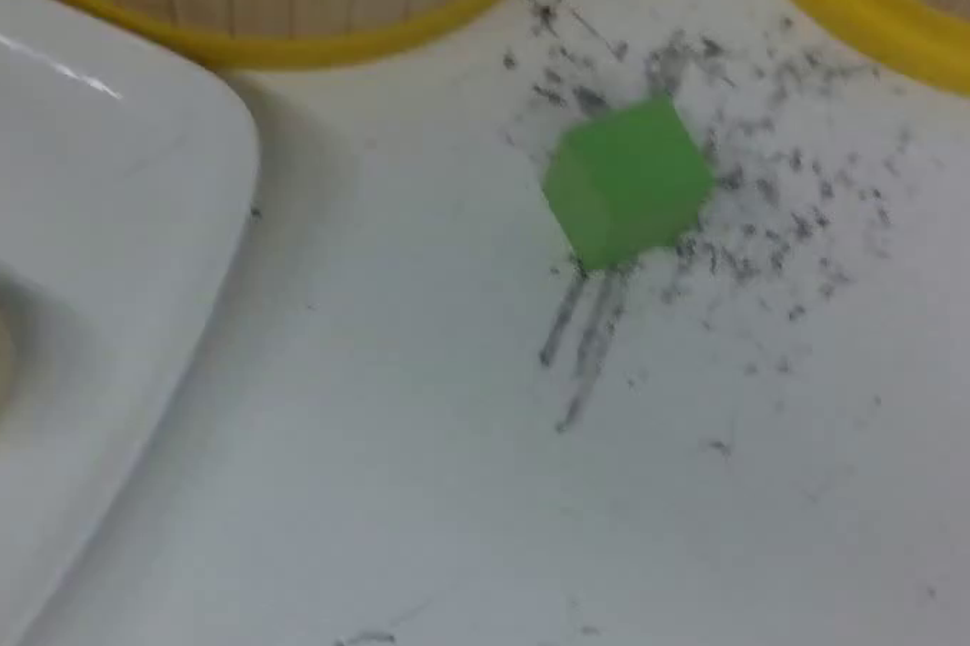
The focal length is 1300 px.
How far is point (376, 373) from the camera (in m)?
0.379
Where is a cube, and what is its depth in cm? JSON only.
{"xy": [632, 171], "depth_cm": 36.9}
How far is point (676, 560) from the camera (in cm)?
36.8
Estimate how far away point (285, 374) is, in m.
0.376
